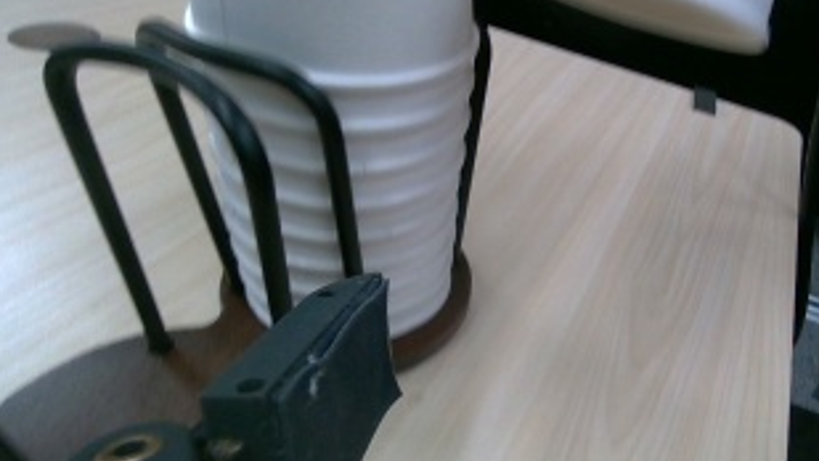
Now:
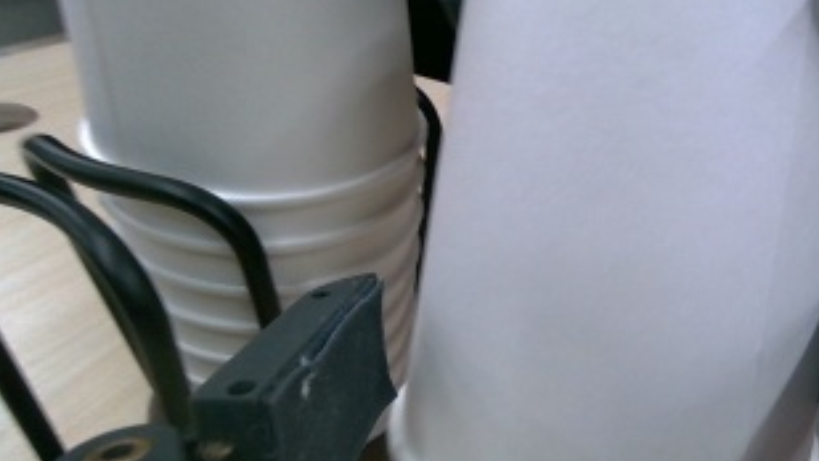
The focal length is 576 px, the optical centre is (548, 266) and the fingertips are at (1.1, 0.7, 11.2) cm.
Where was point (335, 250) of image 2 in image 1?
[400, 138]
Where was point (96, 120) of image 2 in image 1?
[203, 1]
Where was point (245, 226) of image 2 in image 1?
[329, 108]
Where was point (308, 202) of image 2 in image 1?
[383, 89]
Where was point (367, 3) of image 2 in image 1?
out of view
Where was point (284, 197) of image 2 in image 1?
[363, 82]
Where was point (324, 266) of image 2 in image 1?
[390, 152]
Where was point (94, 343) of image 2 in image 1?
[184, 225]
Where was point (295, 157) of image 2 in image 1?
[374, 46]
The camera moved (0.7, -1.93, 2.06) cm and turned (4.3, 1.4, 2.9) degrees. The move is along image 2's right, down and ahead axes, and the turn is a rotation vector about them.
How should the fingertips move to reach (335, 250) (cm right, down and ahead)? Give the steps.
In image 1: (400, 138)
Lens distortion: small
Corrected for the turn = (400, 138) rotated by (-4.3, -1.4, -2.9) degrees = (382, 190)
Disparity in y = 190 − 250 = -60 px
Pixels from centre = 190 − 266 = -76 px
Depth = (focal length × move down − pixels from centre × move ahead) / disparity = (576 × (-1.93) − (-76) × 2.06) / (-60) = (-1111.68 − (-156.56)) / (-60) = -955.12 / (-60) = 15.9 cm
Right of the camera = (x − centre x) × depth / focal length = (335 − 548) × 15.9 / 576 = -5.9 cm
Down from the camera = (y − centre y) × depth / focal length = (250 − 266) × 15.9 / 576 = -0.4 cm
Offset = (right, down, depth) − fingertips = (-5.9, -0.4, 15.9) − (1.1, 0.7, 11.2) = (-7.0, -1.1, 4.7) cm
Is that point where the fingertips would close? no
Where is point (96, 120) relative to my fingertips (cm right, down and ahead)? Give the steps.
In image 1: (203, 1)
Lens distortion: small
Corrected for the turn = (203, 1) rotated by (-4.3, -1.4, -2.9) degrees = (183, 66)
Disparity in x = 183 − 96 = 87 px
Pixels from centre = 183 − 548 = -365 px
Depth = (focal length × move right − pixels from centre × move ahead) / disparity = (576 × 0.7 − (-365) × 2.06) / 87 = (403.2 − (-751.9)) / 87 = 1155.1 / 87 = 13.3 cm
Right of the camera ≈ -10.6 cm
Down from the camera ≈ -3.4 cm
Offset = (right, down, depth) − fingertips = (-10.6, -3.4, 13.3) − (1.1, 0.7, 11.2) = (-11.7, -4.1, 2.1) cm
Is that point where the fingertips would close? no
